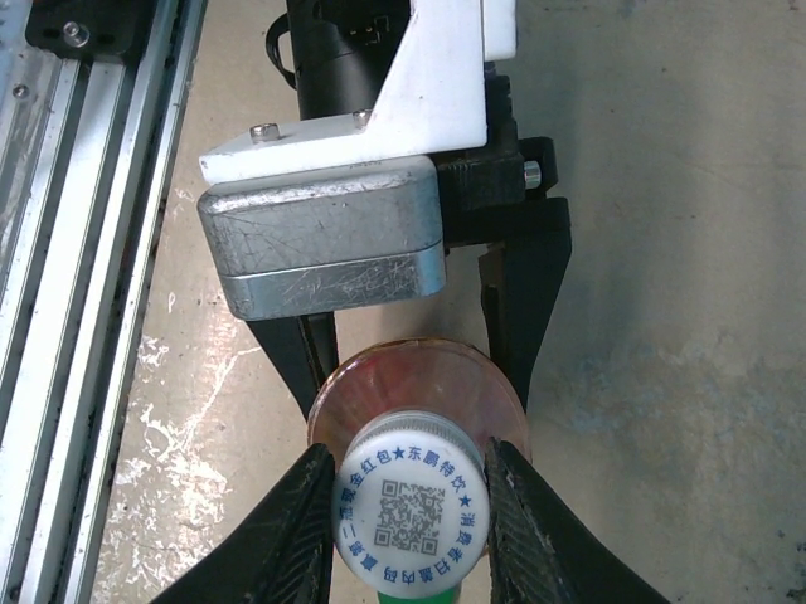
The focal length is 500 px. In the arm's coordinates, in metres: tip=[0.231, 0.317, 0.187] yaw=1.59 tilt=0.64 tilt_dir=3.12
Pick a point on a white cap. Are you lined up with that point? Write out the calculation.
White cap: at (409, 514)
Spot straight below the gripper: (410, 467)
Error right in the picture ≈ 0.000 m
Error up in the picture ≈ -0.007 m
Picture right, in the arm's axes = (cos(yaw), sin(yaw)) = (cos(1.59), sin(1.59)) = (-0.019, 1.000)
Picture up, in the arm's axes = (-sin(yaw), cos(yaw)) = (-1.000, -0.019)
Move = error right × picture right + error up × picture up = 0.000 × (-0.019, 1.000) + (-0.007) × (-1.000, -0.019) = (0.007, 0.000) m
Target = tip + move = (0.231, 0.317) + (0.007, 0.000) = (0.238, 0.317) m
Distance to move = √(0.007² + 0.000²) = 0.007 m
Lined up (within 0.02 m)? 0.007 < 0.02, so yes
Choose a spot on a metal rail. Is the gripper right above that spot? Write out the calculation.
Metal rail: at (76, 252)
Spot straight below the gripper: (410, 467)
Error right in the picture ≈ -0.194 m
Error up in the picture ≈ 0.093 m
Picture right, in the arm's axes = (cos(yaw), sin(yaw)) = (cos(1.59), sin(1.59)) = (-0.019, 1.000)
Picture up, in the arm's axes = (-sin(yaw), cos(yaw)) = (-1.000, -0.019)
Move = error right × picture right + error up × picture up = -0.194 × (-0.019, 1.000) + 0.093 × (-1.000, -0.019) = (-0.089, -0.196) m
Target = tip + move = (0.231, 0.317) + (-0.089, -0.196) = (0.142, 0.121) m
Distance to move = √((-0.089)² + (-0.196)²) = 0.215 m
Lined up (within 0.02 m)? 0.215 ≥ 0.02, so no
